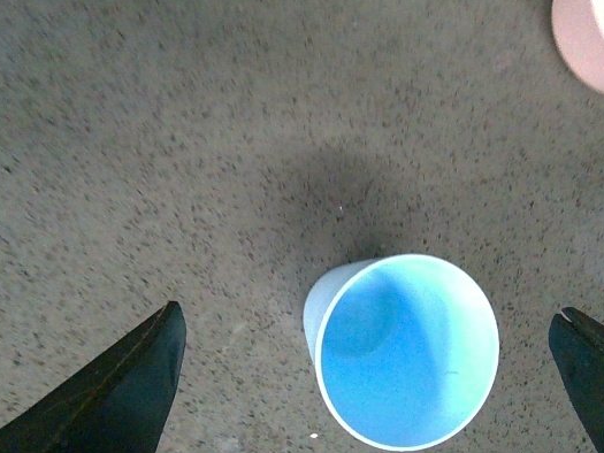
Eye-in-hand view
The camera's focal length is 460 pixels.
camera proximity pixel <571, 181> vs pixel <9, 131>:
Pixel <9, 131>.
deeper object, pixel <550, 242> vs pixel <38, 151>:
Pixel <550, 242>.
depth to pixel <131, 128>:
9.4 inches.
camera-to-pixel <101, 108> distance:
9.3 inches.
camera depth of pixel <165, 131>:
9.5 inches.
